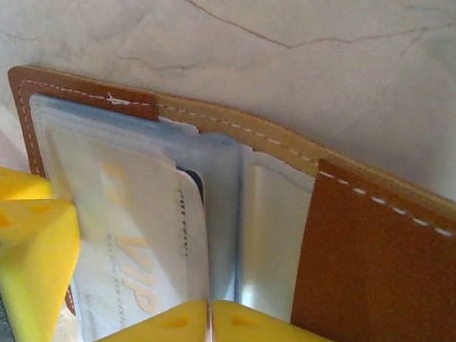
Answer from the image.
How far must the end effector travel sideways and vertically to aim directly at the brown leather cover located at (412, 279) (centimetres)? No need to be exact. Write numbers in words.
=> right: three centimetres and up: three centimetres
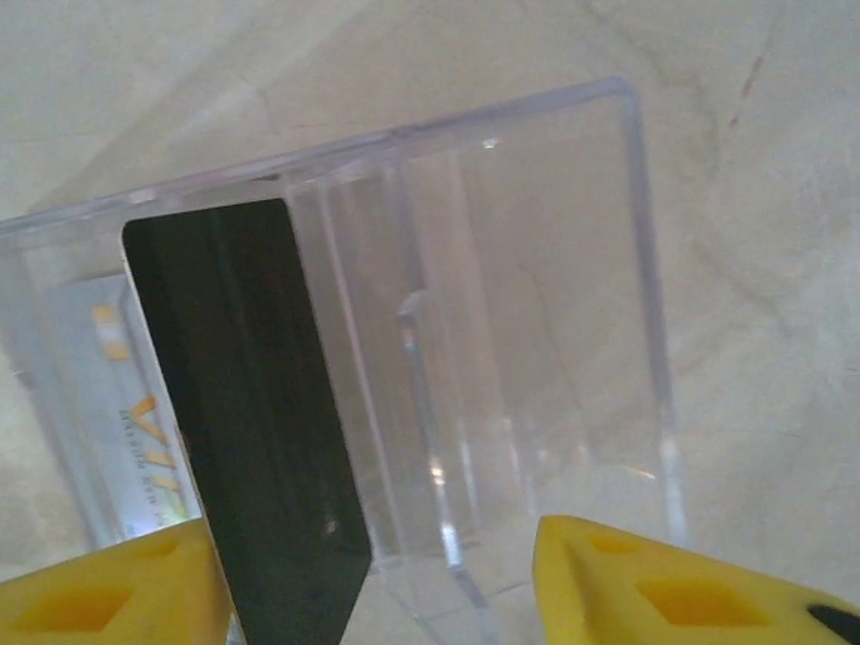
How far must the end effector travel sideways and vertically to aim directly at the dark credit card located at (218, 272) (centimetres)? No need to be exact. Write numbers in words.
=> left: three centimetres and up: four centimetres
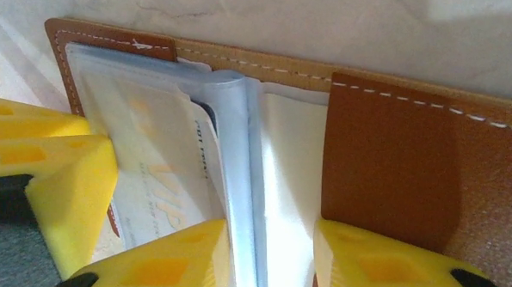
How far must the end effector travel sideways and vertically to aim directly at the brown leather cover located at (471, 154) (centimetres)? No need to be exact. Write numbers in words.
=> right: four centimetres and up: four centimetres
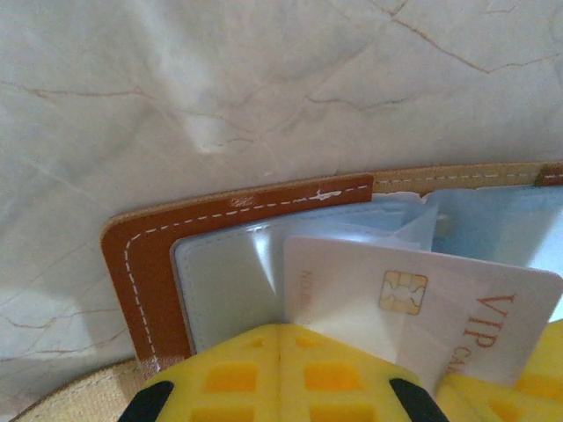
How far must the end effector travel sideways and vertically to aim directly at the white credit card located at (436, 314) (centimetres)? No need to be exact. Write numbers in words.
=> right: three centimetres and up: two centimetres
